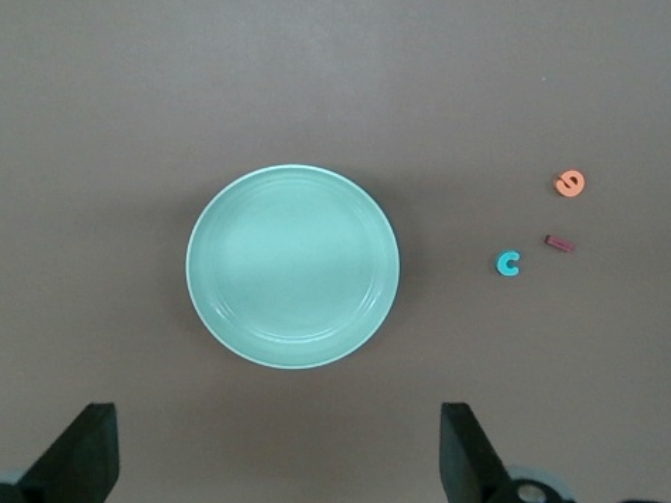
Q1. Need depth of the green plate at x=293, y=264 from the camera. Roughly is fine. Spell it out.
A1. Fifty-three centimetres

